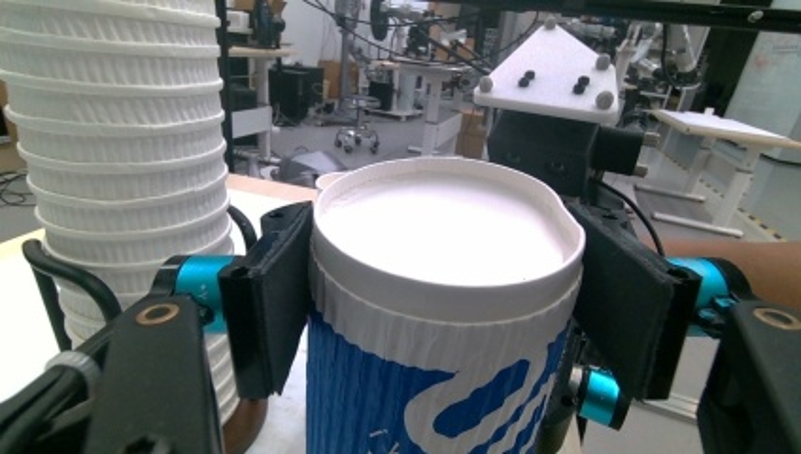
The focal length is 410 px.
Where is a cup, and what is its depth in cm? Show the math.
Location: (444, 237)
Opposite edges: (312, 305), (573, 305)
Size in the image = 573 - 312 = 261 px
Actual size ~ 5.2 cm
Depth = focal length * actual size / size in the image = 410 * 5.2 / 261 = 8.2 cm
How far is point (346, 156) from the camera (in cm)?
319.6
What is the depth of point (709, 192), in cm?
315.4
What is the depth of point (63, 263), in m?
0.163
